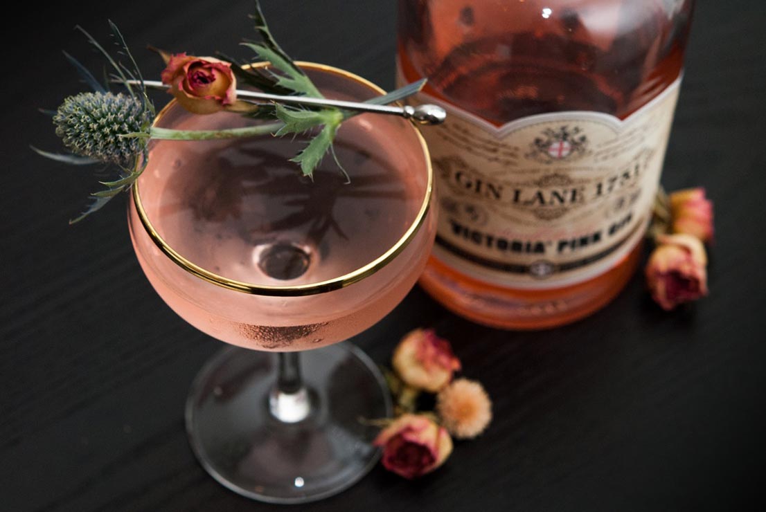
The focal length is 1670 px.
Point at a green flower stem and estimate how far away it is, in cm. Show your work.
Location: (213, 133)
Endpoints: (149, 135), (283, 124)
Size in pixels = √((283 − 149)² + (135 − 124)²) = 134 px
True size ≈ 4.3 cm
Depth = focal length × true size / size in pixels = 1670 × 4.3 / 134 = 53.6 cm
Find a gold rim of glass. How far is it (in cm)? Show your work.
Location: (309, 286)
Endpoints: (172, 259), (431, 187)
Size in pixels = √((431 − 172)² + (259 − 187)²) = 269 px
True size ≈ 8.3 cm
Depth = focal length × true size / size in pixels = 1670 × 8.3 / 269 = 51.5 cm
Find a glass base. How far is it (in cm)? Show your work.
Location: (282, 444)
Endpoints: (186, 428), (390, 415)
Size in pixels = √((390 − 186)² + (428 − 415)²) = 204 px
True size ≈ 7.7 cm
Depth = focal length × true size / size in pixels = 1670 × 7.7 / 204 = 63.0 cm
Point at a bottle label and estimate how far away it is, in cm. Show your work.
Location: (544, 192)
Endpoints: (439, 216), (662, 164)
Size in pixels = √((662 − 439)² + (216 − 164)²) = 229 px
True size ≈ 8.2 cm
Depth = focal length × true size / size in pixels = 1670 × 8.2 / 229 = 59.8 cm
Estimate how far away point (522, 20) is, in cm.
58.2
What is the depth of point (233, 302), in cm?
52.1
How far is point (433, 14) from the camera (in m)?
0.59
